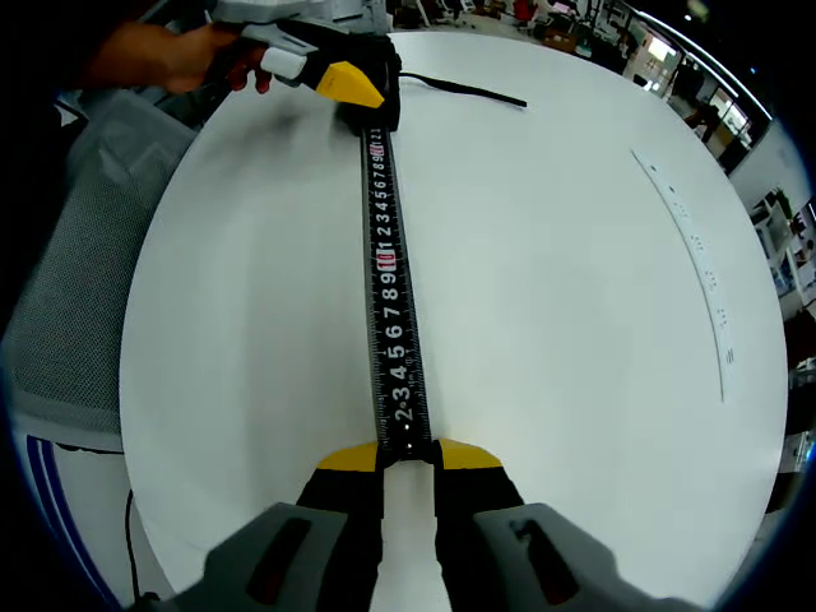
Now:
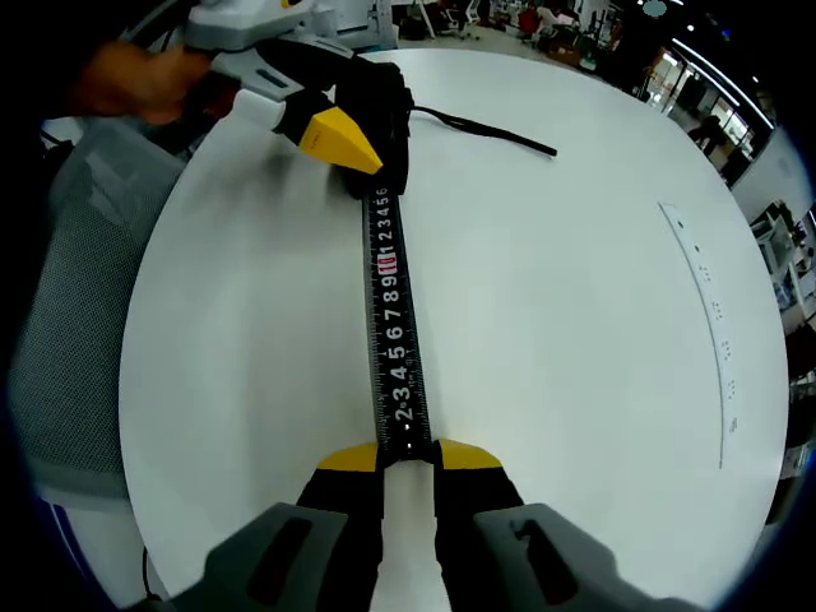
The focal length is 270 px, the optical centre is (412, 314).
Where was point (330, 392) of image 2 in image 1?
[328, 269]
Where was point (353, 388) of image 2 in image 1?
[349, 264]
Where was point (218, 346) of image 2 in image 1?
[230, 252]
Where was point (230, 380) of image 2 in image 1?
[237, 276]
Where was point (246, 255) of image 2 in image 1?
[260, 183]
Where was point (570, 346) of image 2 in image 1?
[543, 236]
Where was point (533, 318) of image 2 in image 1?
[506, 212]
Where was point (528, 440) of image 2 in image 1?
[511, 311]
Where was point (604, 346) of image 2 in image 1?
[577, 241]
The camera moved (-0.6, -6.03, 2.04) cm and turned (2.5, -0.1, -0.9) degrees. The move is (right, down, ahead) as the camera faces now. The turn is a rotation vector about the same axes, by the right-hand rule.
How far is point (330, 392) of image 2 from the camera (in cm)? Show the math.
Same point in image 1: (328, 269)
Lens distortion: small
With the camera's turn undone = (328, 269) rotated by (-2.5, 0.1, 0.9) degrees = (330, 280)
Disparity in y = 280 − 392 = -112 px
Pixels from centre = 280 − 314 = -34 px
Depth = (focal length × move down − pixels from centre × move ahead) ÷ disparity = (270 × (-6.03) − (-34) × 2.04) ÷ (-112) = (-1628.1 − (-69.36)) ÷ (-112) = -1558.74 ÷ (-112) = 13.9 cm
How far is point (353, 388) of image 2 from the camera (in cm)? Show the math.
Same point in image 1: (349, 264)
Lens distortion: small
With the camera's turn undone = (349, 264) rotated by (-2.5, 0.1, 0.9) degrees = (351, 275)
Disparity in y = 275 − 388 = -113 px
Pixels from centre = 275 − 314 = -39 px
Depth = (focal length × move down − pixels from centre × move ahead) ÷ disparity = (270 × (-6.03) − (-39) × 2.04) ÷ (-113) = (-1628.1 − (-79.56)) ÷ (-113) = -1548.54 ÷ (-113) = 13.7 cm
